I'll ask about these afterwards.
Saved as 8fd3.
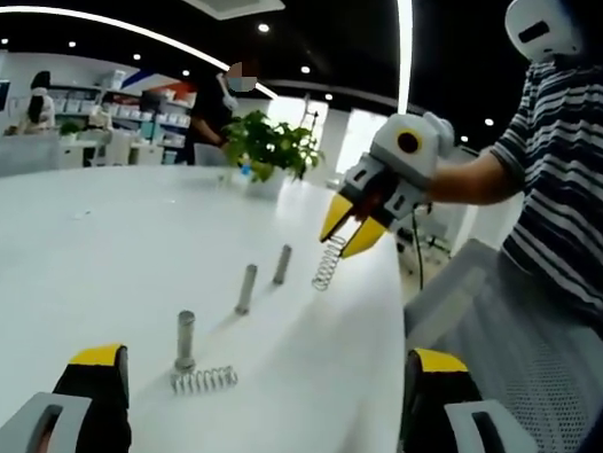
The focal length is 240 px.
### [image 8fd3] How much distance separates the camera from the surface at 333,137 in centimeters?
499.7 centimeters

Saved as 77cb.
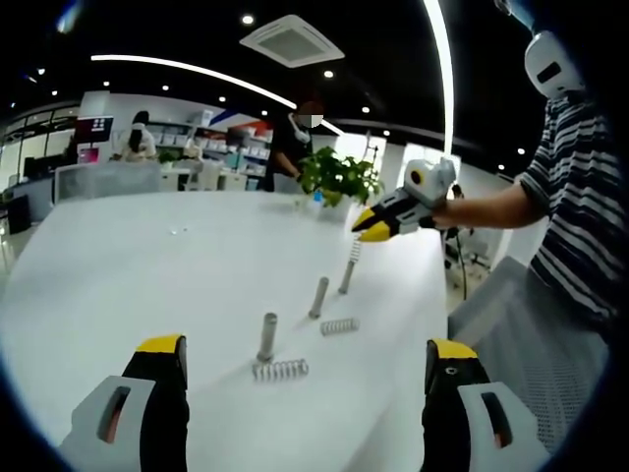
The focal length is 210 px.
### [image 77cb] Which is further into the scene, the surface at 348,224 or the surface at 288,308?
the surface at 348,224

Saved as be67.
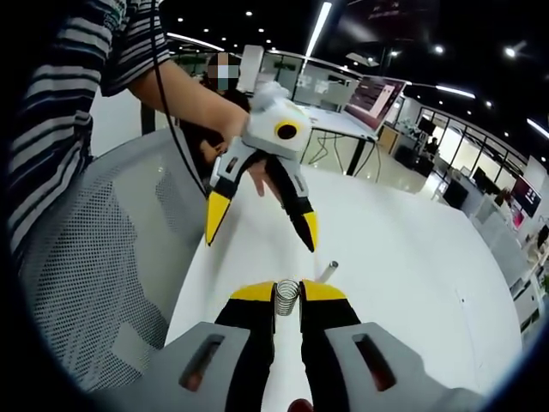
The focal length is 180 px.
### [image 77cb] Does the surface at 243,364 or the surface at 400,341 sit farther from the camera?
the surface at 400,341

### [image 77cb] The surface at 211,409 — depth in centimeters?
11.6 centimeters

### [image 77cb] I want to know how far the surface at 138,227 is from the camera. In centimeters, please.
40.2 centimeters

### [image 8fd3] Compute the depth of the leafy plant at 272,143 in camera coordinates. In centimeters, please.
84.0 centimeters

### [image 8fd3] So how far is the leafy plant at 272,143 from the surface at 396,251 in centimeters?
55.8 centimeters

